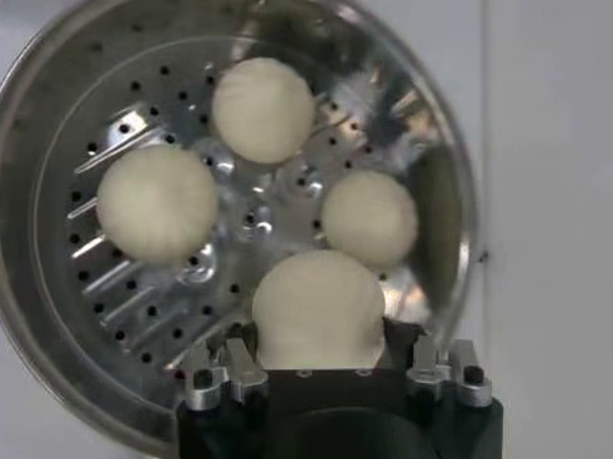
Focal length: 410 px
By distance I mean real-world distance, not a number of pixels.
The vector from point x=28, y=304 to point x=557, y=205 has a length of 51.3 centimeters.
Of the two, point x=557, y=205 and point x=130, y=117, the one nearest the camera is point x=130, y=117.
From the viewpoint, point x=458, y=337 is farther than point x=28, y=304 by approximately 30.0 centimeters.
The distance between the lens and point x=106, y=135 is 28.8 centimeters.
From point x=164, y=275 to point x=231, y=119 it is 11.8 centimeters.
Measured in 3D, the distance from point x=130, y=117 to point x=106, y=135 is 2.1 centimeters.
